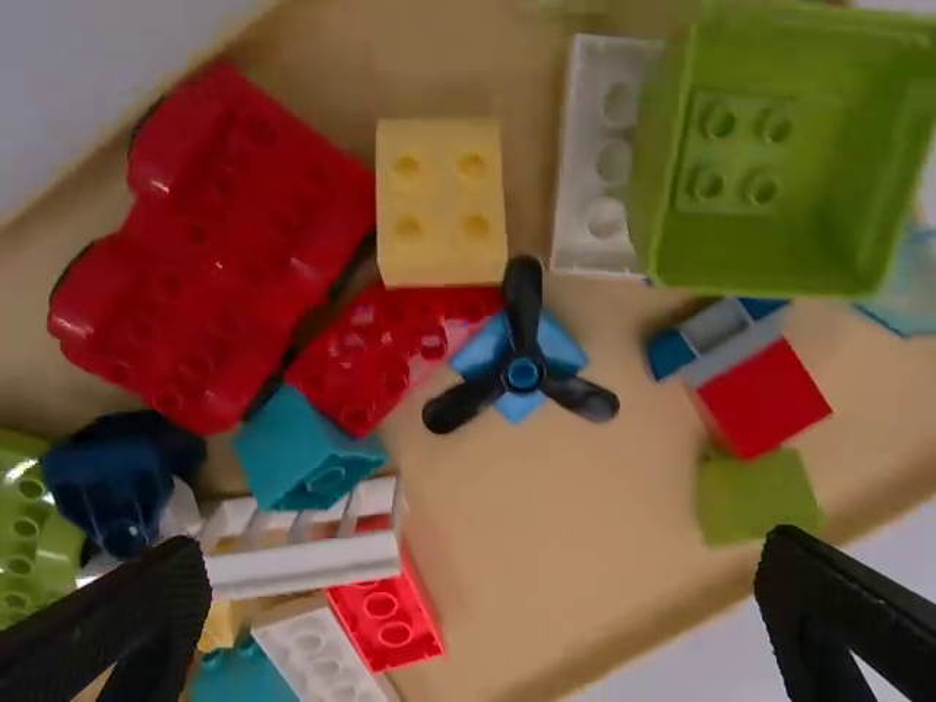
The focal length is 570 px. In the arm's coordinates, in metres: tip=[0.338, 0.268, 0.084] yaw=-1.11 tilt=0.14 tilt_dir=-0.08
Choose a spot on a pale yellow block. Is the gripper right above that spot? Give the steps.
Pale yellow block: pixel (440, 202)
Where the gripper would land: (463, 380)
Offset right in the image: about -0.005 m
Offset up in the image: about 0.053 m
Image right, in the arm's axes = (cos(yaw), sin(yaw)) = (cos(-1.11), sin(-1.11)) = (0.445, -0.896)
Image up, in the arm's axes = (-sin(yaw), cos(yaw)) = (0.896, 0.445)
Move = offset right * image right + offset up * image up = -0.005 * (0.445, -0.896) + 0.053 * (0.896, 0.445) = (0.045, 0.028) m
New position = tip + move = (0.338, 0.268) + (0.045, 0.028) = (0.383, 0.296) m
Length of the move = sqrt(0.045^2 + 0.028^2) = 0.053 m
Lined up (within 0.02 m)? 0.053 >= 0.02, so no
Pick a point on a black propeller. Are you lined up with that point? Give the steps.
Black propeller: pixel (522, 367)
Where the gripper would land: (463, 380)
Offset right in the image: about 0.018 m
Offset up in the image: about 0.005 m
Image right, in the arm's axes = (cos(yaw), sin(yaw)) = (cos(-1.11), sin(-1.11)) = (0.445, -0.896)
Image up, in the arm's axes = (-sin(yaw), cos(yaw)) = (0.896, 0.445)
Move = offset right * image right + offset up * image up = 0.018 * (0.445, -0.896) + 0.005 * (0.896, 0.445) = (0.012, -0.014) m
New position = tip + move = (0.338, 0.268) + (0.012, -0.014) = (0.350, 0.254) m
Length of the move = sqrt(0.012^2 + (-0.014)^2) = 0.018 m
Lined up (within 0.02 m)? 0.018 < 0.02, so yes
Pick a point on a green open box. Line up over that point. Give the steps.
Green open box: pixel (892, 163)
Where the gripper would land: (463, 380)
Offset right in the image: about 0.106 m
Offset up in the image: about 0.062 m
Image right, in the arm's axes = (cos(yaw), sin(yaw)) = (cos(-1.11), sin(-1.11)) = (0.445, -0.896)
Image up, in the arm's axes = (-sin(yaw), cos(yaw)) = (0.896, 0.445)
Move = offset right * image right + offset up * image up = 0.106 * (0.445, -0.896) + 0.062 * (0.896, 0.445) = (0.103, -0.067) m
New position = tip + move = (0.338, 0.268) + (0.103, -0.067) = (0.441, 0.201) m
Length of the move = sqrt(0.103^2 + (-0.067)^2) = 0.123 m
Lined up before the move (within 0.02 m)? 0.123 >= 0.02, so no
